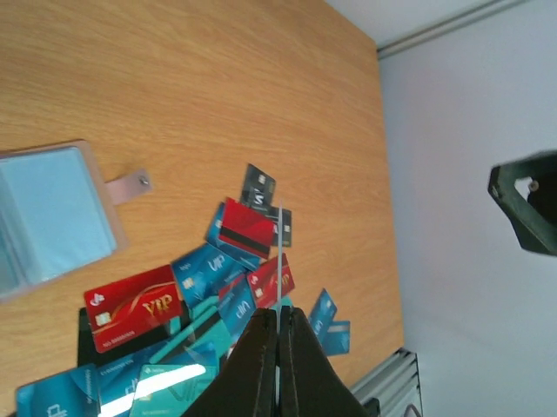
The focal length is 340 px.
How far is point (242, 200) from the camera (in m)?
0.432
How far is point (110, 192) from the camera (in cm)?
31.0
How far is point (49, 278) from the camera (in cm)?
25.9
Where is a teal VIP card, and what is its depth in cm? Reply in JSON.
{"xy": [169, 388], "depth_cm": 32.9}
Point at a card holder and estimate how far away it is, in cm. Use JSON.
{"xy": [61, 226], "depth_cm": 27.0}
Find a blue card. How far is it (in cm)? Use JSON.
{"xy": [324, 312], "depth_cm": 53.8}
